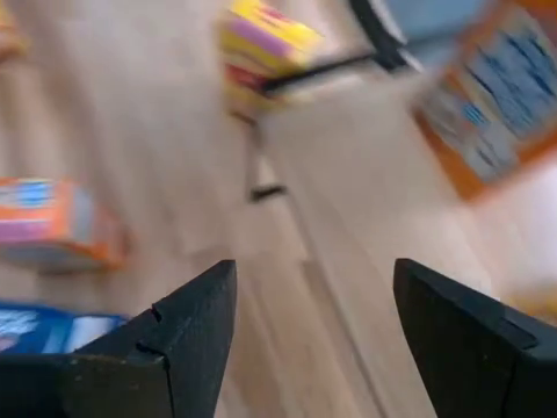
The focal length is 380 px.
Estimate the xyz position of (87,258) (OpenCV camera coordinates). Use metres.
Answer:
(-0.142, 0.037, 0.281)

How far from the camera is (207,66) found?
1.367 ft

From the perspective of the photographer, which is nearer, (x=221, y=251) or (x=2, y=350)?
(x=2, y=350)

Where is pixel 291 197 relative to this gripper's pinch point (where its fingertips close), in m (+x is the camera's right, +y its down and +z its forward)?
(-0.004, -0.025, 0.113)

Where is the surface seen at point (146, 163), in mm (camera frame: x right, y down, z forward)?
(-131, -45, 375)

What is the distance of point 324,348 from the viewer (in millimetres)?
337

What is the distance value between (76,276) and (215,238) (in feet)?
0.415

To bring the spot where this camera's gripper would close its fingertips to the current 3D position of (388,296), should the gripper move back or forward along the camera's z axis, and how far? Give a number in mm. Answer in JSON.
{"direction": "forward", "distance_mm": 100}

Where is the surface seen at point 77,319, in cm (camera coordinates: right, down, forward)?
(-11.6, 6.4, 21.7)

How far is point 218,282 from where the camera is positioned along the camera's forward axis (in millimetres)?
89

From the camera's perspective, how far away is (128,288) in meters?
0.337

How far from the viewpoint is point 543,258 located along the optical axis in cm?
22.4

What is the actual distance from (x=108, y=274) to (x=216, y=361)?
290mm

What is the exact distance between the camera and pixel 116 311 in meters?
0.330

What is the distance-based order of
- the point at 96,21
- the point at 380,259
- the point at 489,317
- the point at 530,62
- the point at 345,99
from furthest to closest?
the point at 96,21 → the point at 345,99 → the point at 380,259 → the point at 530,62 → the point at 489,317

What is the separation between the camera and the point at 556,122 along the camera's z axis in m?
0.154

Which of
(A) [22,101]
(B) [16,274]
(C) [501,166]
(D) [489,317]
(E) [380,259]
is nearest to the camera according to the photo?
(D) [489,317]

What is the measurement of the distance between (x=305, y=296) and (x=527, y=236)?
18.8cm

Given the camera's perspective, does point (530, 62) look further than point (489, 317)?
Yes

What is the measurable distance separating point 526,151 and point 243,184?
255 millimetres

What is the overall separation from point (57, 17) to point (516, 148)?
47.0cm

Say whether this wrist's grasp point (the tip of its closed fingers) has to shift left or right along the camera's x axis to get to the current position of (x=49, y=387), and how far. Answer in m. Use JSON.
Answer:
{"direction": "left", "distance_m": 0.034}

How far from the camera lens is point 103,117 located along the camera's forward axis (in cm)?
38.6

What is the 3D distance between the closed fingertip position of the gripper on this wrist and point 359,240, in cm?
11.4

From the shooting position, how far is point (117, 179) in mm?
368

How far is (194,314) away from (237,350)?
0.278 meters

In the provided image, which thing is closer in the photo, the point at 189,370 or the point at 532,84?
the point at 189,370
